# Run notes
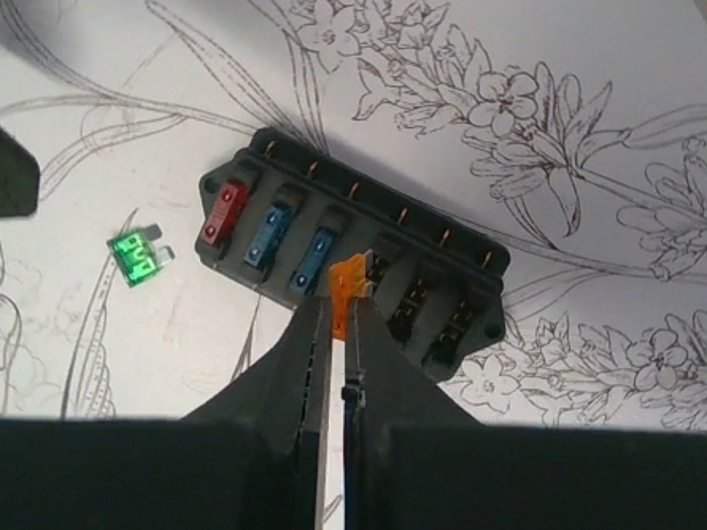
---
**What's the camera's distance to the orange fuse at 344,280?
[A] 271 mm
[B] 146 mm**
B

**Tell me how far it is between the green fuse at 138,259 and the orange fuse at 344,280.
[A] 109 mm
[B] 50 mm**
A

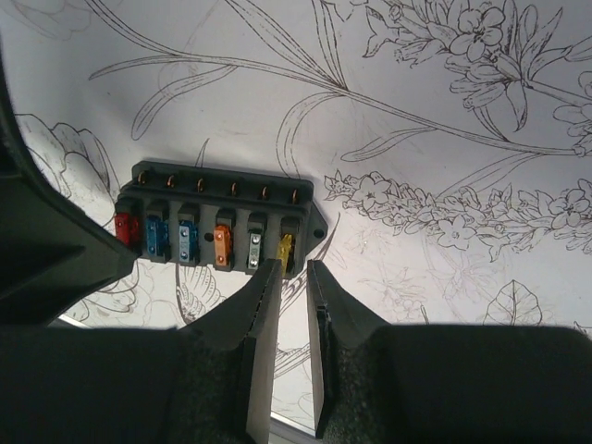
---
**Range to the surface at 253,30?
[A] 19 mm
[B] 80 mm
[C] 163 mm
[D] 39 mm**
C

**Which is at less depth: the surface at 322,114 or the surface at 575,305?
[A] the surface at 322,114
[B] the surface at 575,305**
A

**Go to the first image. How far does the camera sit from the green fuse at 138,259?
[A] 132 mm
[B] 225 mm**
B

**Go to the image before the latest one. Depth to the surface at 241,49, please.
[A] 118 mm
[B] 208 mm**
B

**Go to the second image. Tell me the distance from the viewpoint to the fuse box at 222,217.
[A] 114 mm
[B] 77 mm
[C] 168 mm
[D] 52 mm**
C

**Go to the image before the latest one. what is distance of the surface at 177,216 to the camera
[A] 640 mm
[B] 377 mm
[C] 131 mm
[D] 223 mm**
D

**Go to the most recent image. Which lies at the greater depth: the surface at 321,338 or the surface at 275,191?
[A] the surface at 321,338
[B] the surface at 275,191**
B

